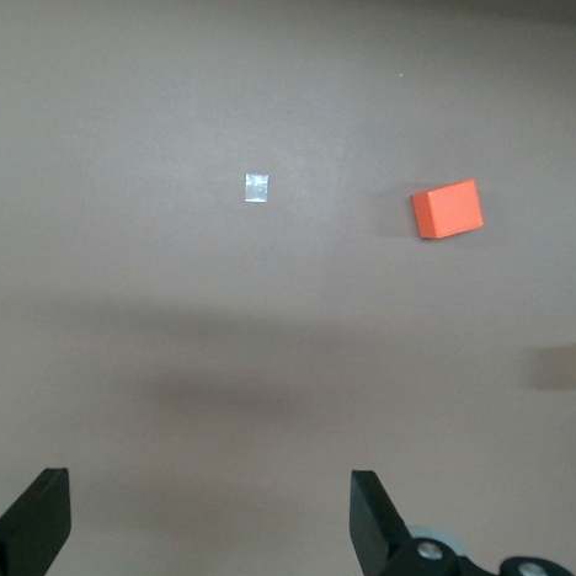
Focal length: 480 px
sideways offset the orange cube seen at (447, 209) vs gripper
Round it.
Right: 22 centimetres

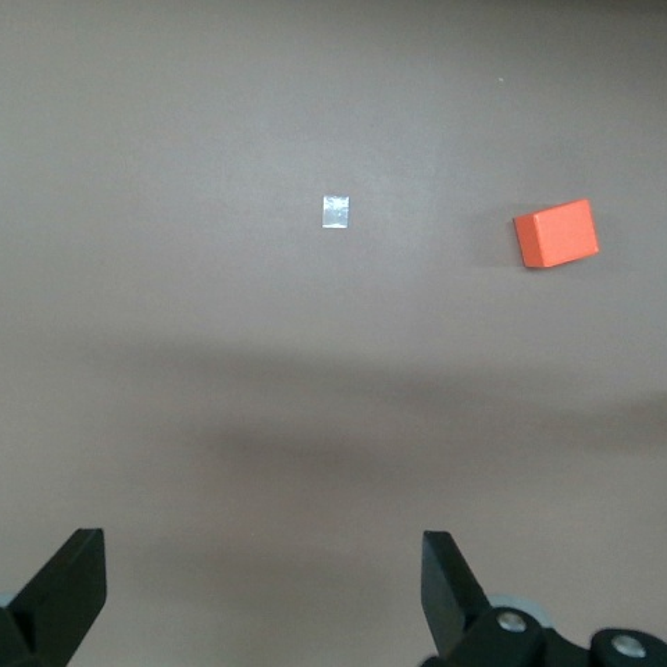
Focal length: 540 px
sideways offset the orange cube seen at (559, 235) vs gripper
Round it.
Right: 24 centimetres

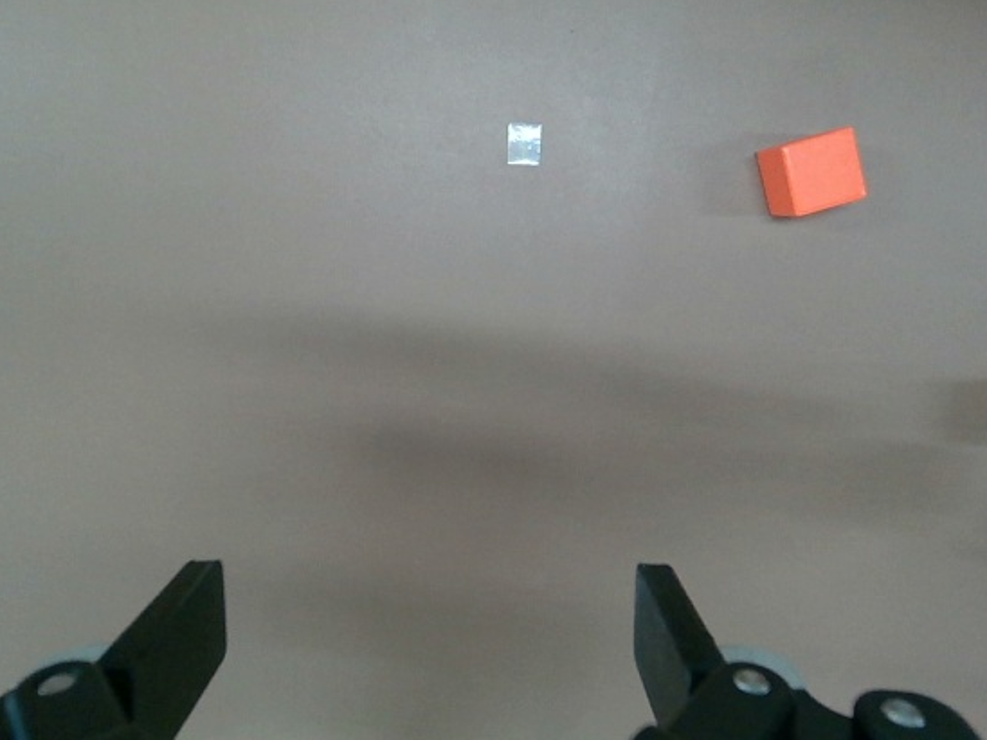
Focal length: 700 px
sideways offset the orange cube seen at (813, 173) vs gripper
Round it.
Right: 24 centimetres

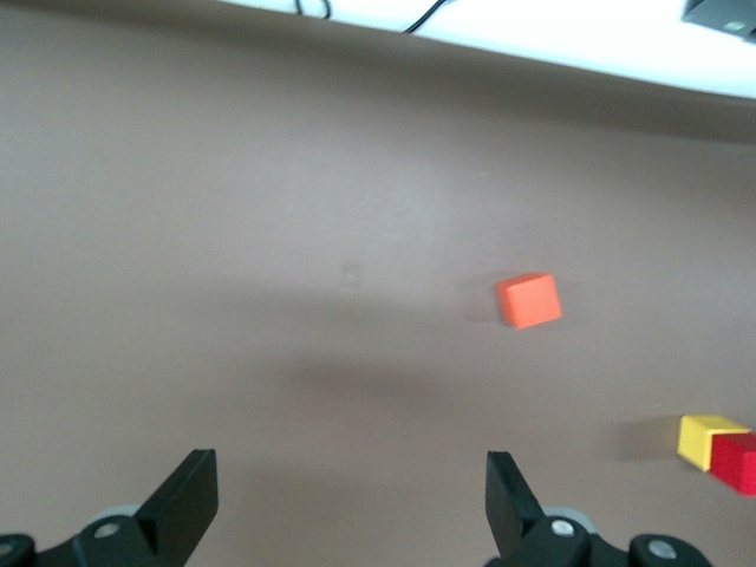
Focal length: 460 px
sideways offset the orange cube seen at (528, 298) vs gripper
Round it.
Right: 17 centimetres

